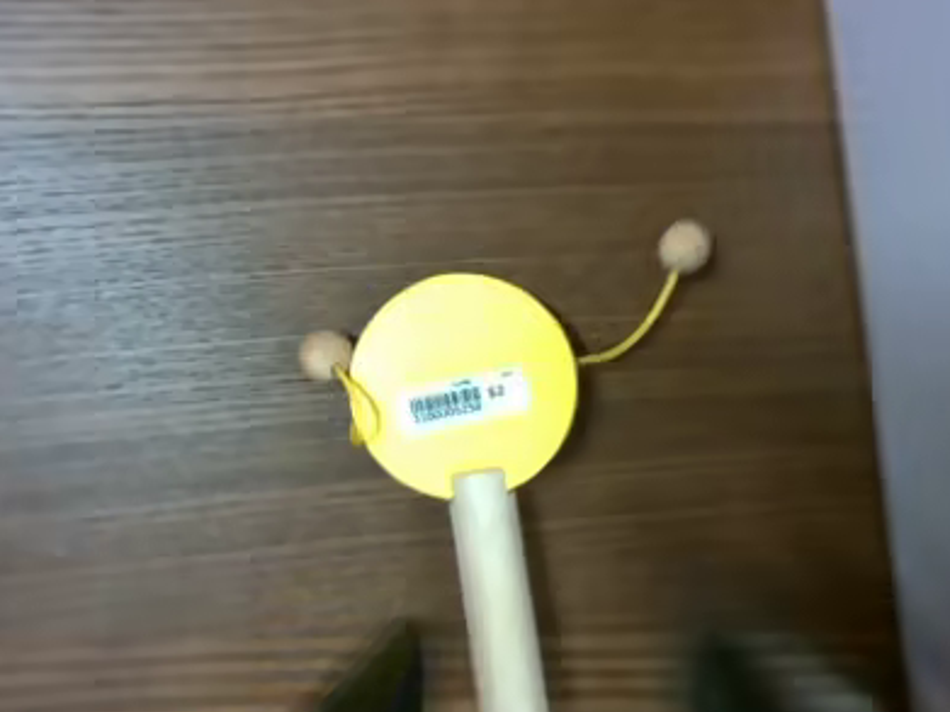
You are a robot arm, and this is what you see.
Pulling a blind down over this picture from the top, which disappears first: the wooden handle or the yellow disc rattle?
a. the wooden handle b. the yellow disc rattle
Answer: b
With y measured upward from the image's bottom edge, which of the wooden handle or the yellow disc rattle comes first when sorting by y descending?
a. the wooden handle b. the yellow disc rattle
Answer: b
